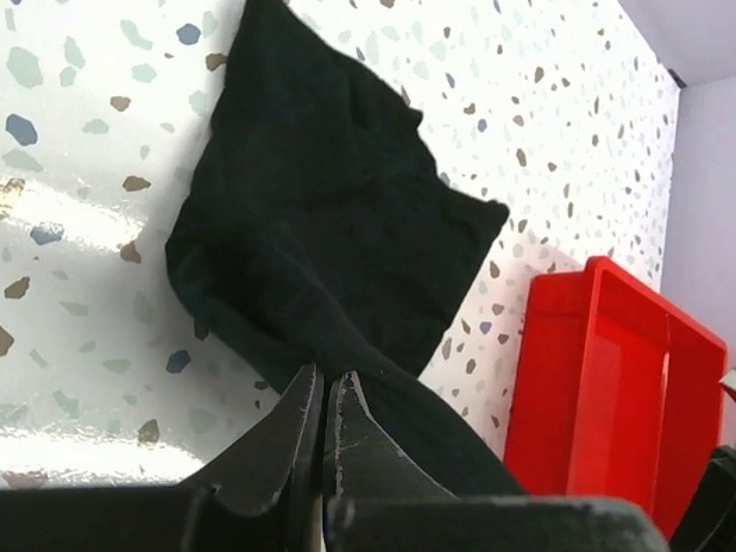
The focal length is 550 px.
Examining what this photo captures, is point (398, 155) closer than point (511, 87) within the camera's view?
Yes

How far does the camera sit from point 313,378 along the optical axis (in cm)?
12.7

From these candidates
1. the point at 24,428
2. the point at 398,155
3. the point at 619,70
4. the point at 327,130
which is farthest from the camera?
the point at 619,70

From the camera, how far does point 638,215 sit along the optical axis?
772 millimetres

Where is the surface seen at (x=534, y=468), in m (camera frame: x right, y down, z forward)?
(0.155, 0.180, 0.507)

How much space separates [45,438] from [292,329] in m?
0.137

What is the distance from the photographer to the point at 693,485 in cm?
75.7

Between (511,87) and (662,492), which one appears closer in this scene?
(511,87)

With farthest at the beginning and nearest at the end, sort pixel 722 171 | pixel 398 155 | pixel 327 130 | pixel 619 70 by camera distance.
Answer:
pixel 722 171, pixel 619 70, pixel 398 155, pixel 327 130

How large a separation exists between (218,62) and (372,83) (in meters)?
0.121

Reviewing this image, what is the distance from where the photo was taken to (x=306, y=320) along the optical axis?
11.37 inches

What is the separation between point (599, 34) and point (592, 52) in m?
0.036

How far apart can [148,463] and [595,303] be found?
1.306 feet

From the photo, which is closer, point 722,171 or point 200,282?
point 200,282

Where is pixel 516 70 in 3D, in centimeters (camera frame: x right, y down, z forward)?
(15.2, -21.1, 56.5)

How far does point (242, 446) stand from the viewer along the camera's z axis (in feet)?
0.291

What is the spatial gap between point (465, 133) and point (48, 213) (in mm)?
359

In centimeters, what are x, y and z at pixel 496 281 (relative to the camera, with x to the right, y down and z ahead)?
(12.6, 0.6, 53.6)

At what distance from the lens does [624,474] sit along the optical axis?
733 millimetres

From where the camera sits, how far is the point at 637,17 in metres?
0.777

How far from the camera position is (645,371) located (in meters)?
0.783

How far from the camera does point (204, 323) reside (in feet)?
1.004

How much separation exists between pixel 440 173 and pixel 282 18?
0.190 meters
